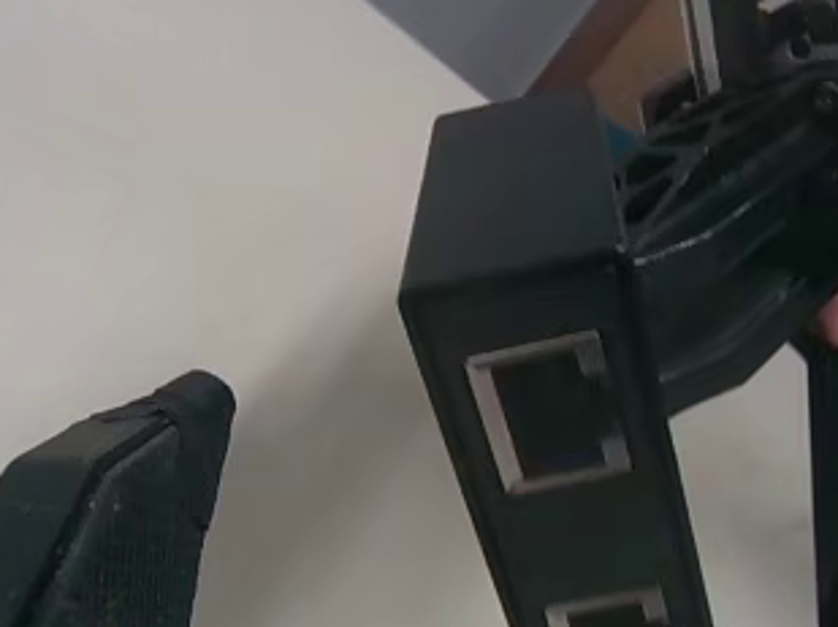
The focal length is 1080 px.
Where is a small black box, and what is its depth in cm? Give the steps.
Position in the image: (516, 299)
Endpoints: (452, 452), (659, 406)
Apparent span = √((659 - 452)² + (452 - 406)²) = 212 px
Real span ≈ 2.0 cm
Depth = focal length · real span / apparent span = 1080 · 2.0 / 212 = 10.2 cm
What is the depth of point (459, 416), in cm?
10.1
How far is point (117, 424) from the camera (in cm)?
9.3
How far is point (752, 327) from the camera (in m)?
0.157
